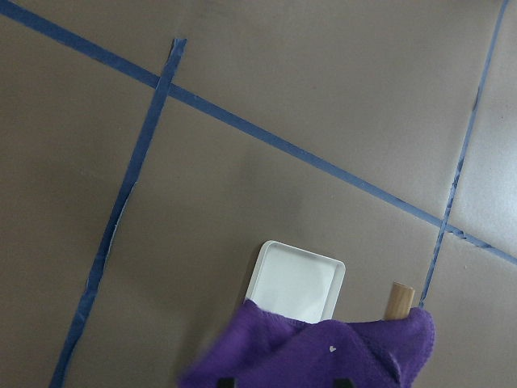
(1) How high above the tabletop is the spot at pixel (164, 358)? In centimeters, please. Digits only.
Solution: 0.0
